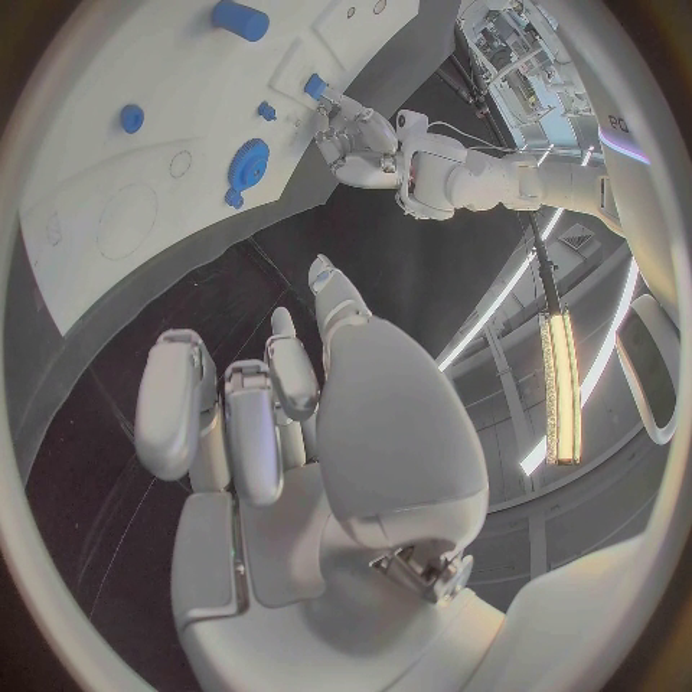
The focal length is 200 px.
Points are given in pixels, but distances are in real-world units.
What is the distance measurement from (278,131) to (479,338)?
3.126m

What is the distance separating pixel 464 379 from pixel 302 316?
2601 millimetres

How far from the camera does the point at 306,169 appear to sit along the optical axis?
35.7 cm

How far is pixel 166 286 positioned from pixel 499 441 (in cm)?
285.1

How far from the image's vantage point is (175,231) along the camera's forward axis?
6.53 inches

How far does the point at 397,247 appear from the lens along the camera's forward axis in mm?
824

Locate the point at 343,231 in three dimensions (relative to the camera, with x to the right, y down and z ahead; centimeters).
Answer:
(2.0, -39.6, 79.9)

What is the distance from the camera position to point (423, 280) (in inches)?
35.48

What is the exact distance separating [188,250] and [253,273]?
0.547m

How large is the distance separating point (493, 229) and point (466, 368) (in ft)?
7.210

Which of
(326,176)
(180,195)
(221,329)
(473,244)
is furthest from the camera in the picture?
(473,244)

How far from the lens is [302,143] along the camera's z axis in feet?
0.863

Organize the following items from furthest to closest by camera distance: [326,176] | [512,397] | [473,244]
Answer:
[512,397], [473,244], [326,176]

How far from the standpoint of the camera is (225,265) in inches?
24.76

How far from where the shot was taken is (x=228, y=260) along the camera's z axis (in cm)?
63.7

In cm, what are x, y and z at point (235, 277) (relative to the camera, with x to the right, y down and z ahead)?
(-39.4, -20.4, 66.6)

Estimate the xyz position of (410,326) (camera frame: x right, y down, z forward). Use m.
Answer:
(0.389, -0.078, 1.028)

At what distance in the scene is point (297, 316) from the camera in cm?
85.4

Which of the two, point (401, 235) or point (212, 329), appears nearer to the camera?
point (212, 329)

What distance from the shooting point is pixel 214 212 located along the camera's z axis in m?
0.211

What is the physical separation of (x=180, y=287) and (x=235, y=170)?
50.0 centimetres

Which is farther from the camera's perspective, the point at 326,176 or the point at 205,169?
the point at 326,176

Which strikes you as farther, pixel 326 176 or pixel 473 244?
pixel 473 244
